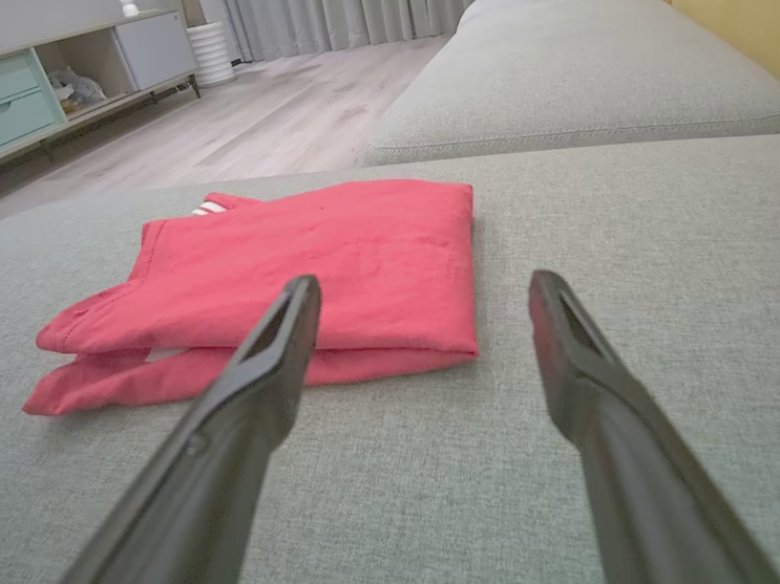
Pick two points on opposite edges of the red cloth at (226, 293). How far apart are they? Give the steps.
Real size: about 21.5 cm
Edge pixels: (61, 312), (472, 266)
Size in the image = sqrt((472 - 61)^2 + (312 - 266)^2) = 414 px
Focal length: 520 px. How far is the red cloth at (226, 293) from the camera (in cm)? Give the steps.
Distance = focal length * real size / size in the image = 520 * 21.5 / 414 = 27.0 cm
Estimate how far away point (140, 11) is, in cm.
296.4
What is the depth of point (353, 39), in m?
3.696
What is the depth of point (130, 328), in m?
0.246
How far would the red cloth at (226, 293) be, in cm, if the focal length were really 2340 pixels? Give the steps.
Distance = focal length * real size / size in the image = 2340 * 21.5 / 414 = 121.5 cm
